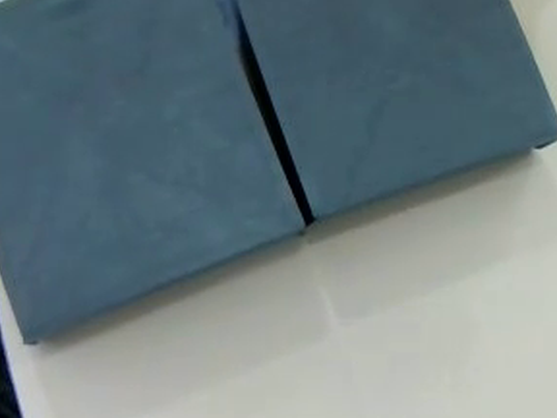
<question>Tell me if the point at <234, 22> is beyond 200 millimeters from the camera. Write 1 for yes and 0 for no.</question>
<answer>1</answer>
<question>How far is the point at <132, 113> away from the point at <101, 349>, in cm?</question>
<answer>Roughly 17.7 centimeters.</answer>
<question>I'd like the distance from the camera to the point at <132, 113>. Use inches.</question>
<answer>Roughly 19.6 inches.</answer>
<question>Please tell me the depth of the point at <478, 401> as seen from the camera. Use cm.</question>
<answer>Roughly 49.5 centimeters.</answer>
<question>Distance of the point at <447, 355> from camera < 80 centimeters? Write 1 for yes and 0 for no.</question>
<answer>1</answer>
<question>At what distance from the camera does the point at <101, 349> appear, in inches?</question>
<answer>Roughly 20.5 inches.</answer>
